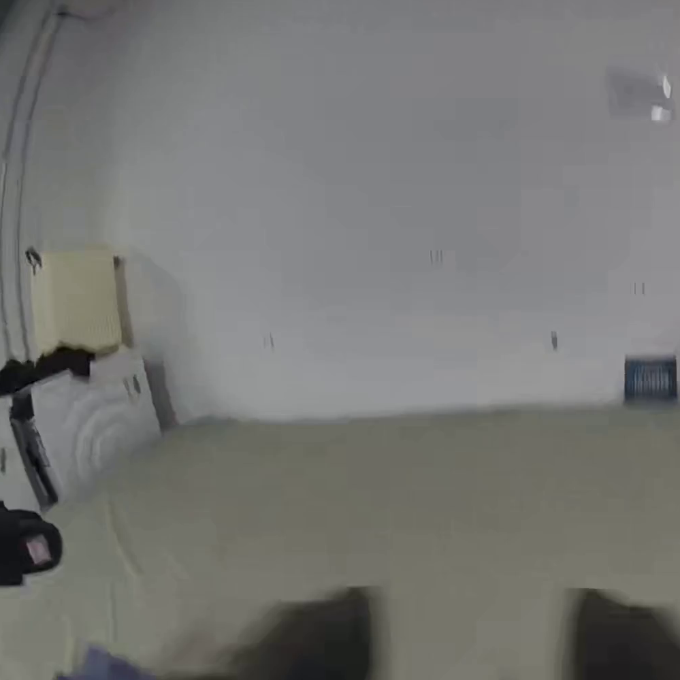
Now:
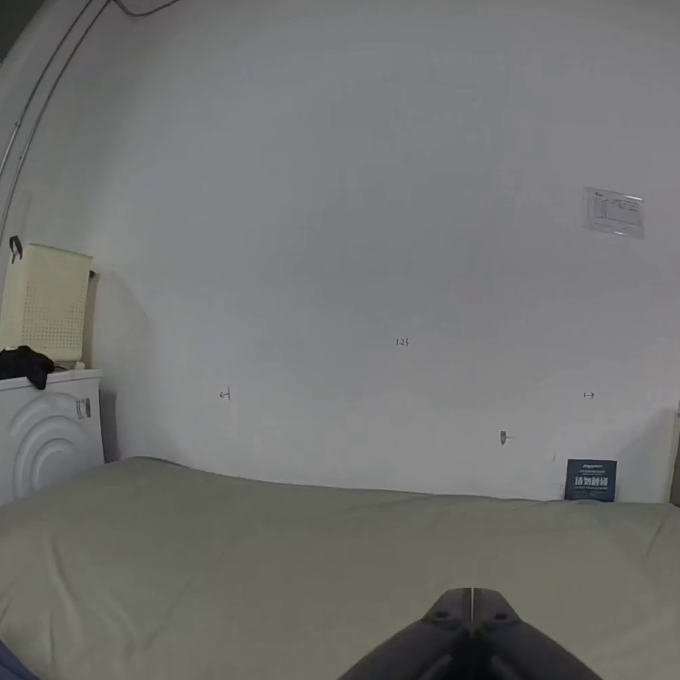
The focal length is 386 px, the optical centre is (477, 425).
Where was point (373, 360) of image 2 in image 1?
[409, 281]
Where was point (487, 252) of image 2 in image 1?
[510, 154]
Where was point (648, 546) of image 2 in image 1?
out of view
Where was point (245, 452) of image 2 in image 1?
[296, 395]
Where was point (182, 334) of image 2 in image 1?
[214, 295]
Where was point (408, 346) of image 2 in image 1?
[442, 261]
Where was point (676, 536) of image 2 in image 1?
out of view
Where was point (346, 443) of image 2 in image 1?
[395, 369]
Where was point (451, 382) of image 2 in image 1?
[493, 291]
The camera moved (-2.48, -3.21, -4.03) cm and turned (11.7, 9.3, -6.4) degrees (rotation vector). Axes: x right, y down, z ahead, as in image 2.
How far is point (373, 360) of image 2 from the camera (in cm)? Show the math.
Match in image 1: (409, 281)
Lens distortion: too large to triangulate
Depth by eye: about 117.9 cm
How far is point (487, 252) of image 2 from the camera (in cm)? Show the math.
Match in image 1: (510, 154)
Lens distortion: too large to triangulate
Depth by eye: about 114.5 cm
